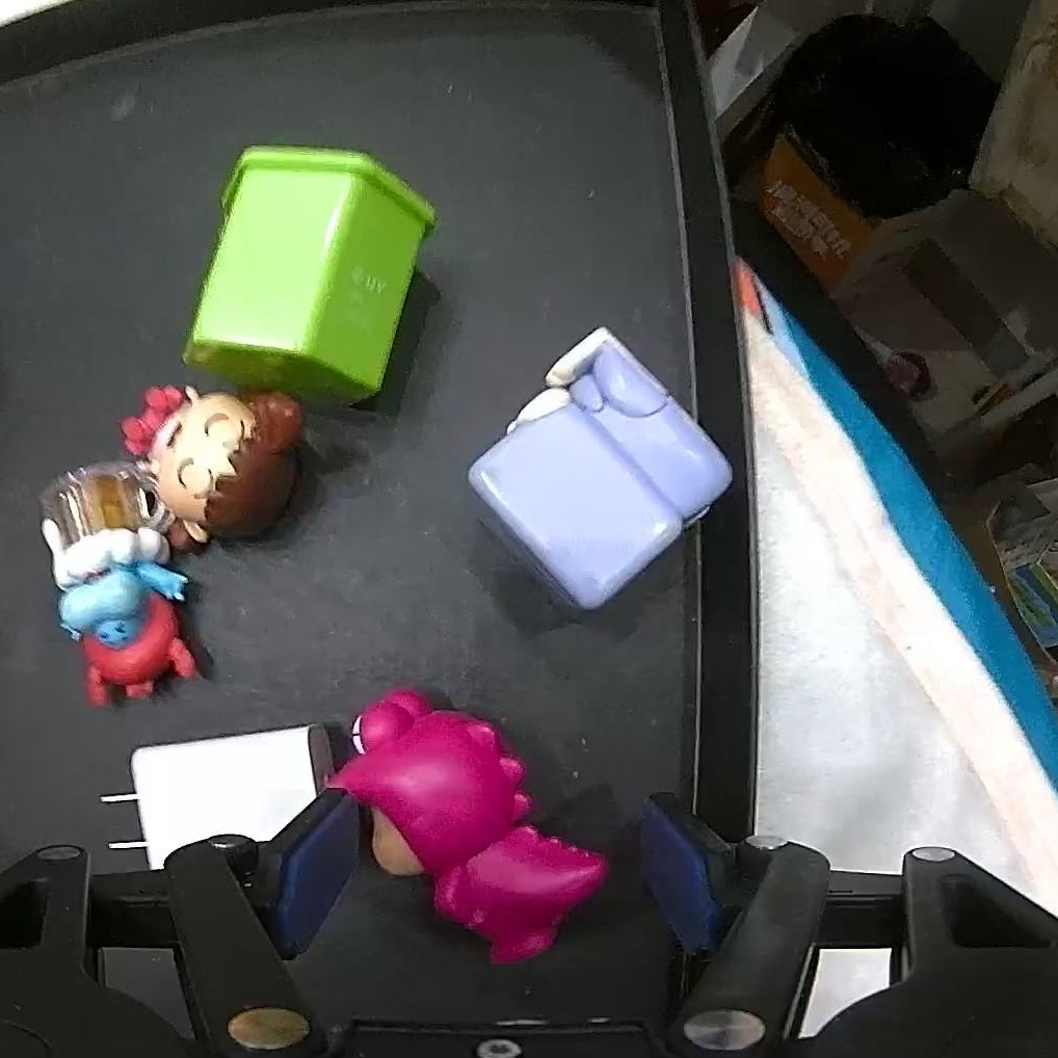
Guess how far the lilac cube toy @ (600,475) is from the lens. ~14.8 centimeters
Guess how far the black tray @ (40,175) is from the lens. ~20.1 centimeters
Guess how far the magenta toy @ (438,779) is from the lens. ~15.5 centimeters
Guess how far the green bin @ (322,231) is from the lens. ~14.8 centimeters
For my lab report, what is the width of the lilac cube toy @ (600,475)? ~4.4 centimeters
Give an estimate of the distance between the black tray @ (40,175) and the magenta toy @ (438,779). ~24.4 centimeters
